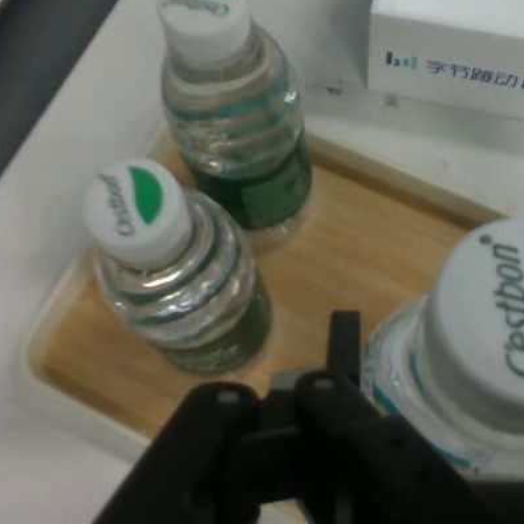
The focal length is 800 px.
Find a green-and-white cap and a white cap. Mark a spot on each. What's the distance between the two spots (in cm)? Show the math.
Green-and-white cap: at (203, 12), depth ≈ 28.7 cm
White cap: at (138, 222), depth ≈ 25.3 cm
Gap across the image ≈ 7.6 cm
Depth gap = 28.7 - 25.3 = 3.4 cm
Total distance = sqrt(gap across the image^2 + depth gap^2) = sqrt(7.6^2 + 3.4^2) = 8.3 cm
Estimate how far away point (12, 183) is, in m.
0.472
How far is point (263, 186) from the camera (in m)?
0.368
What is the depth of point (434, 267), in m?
0.439
